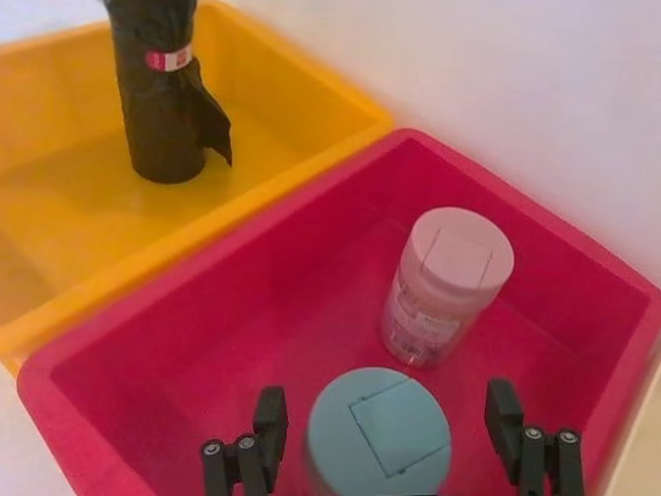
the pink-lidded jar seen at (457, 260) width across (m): 0.044
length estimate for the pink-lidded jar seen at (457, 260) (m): 0.087
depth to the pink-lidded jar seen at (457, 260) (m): 0.214
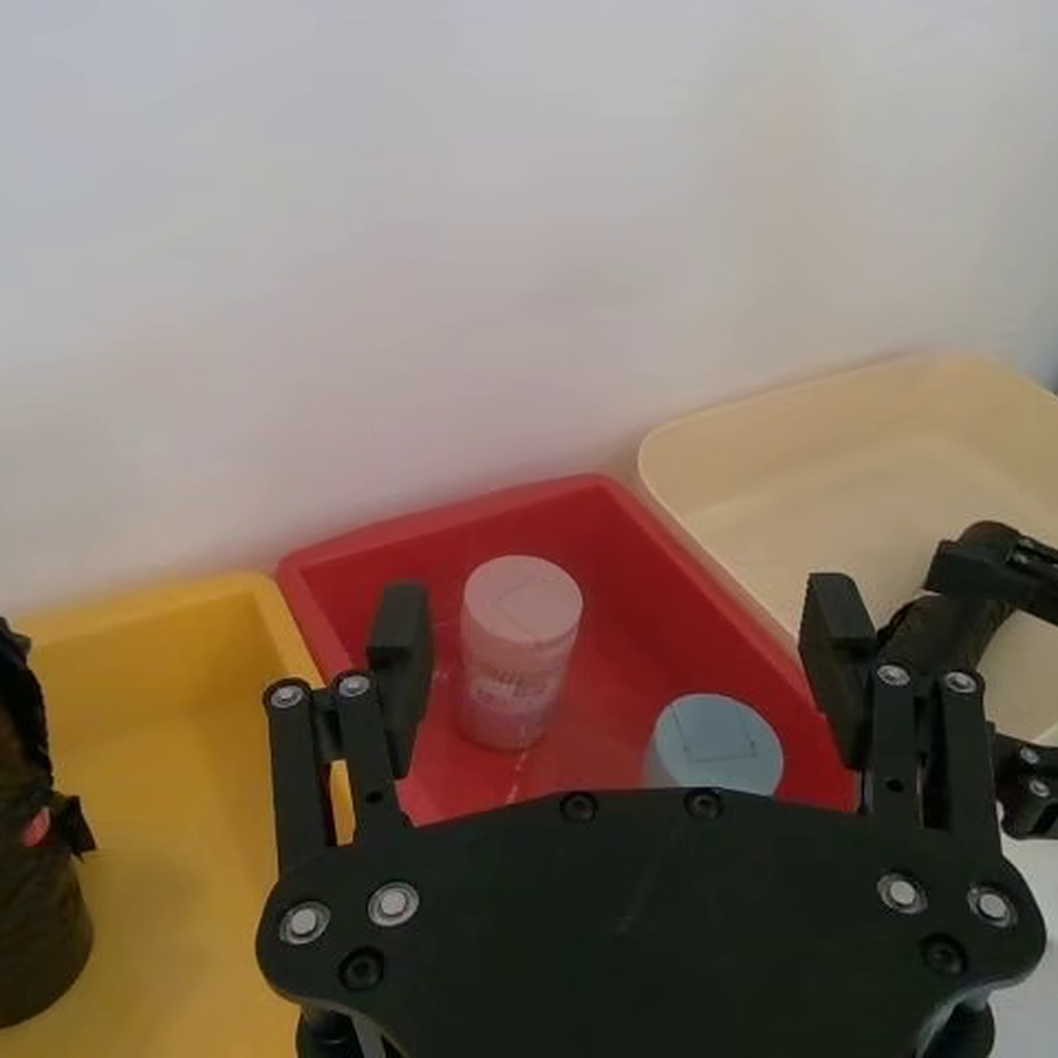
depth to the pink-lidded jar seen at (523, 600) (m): 0.376
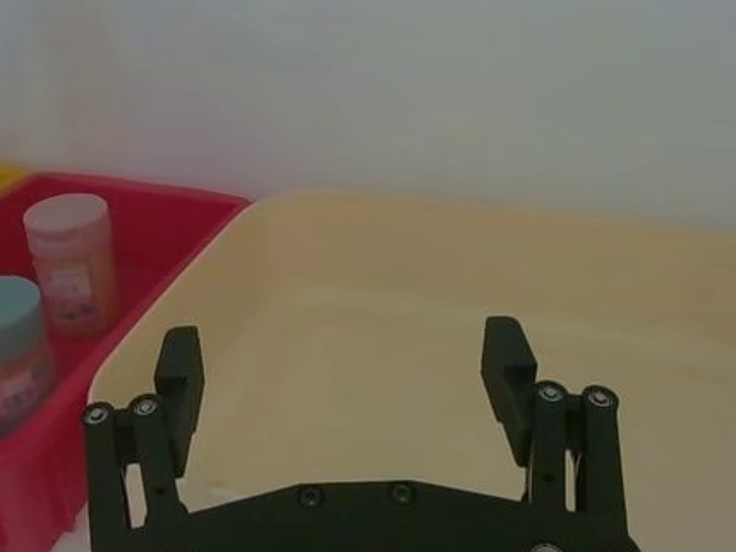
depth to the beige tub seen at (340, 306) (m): 0.457
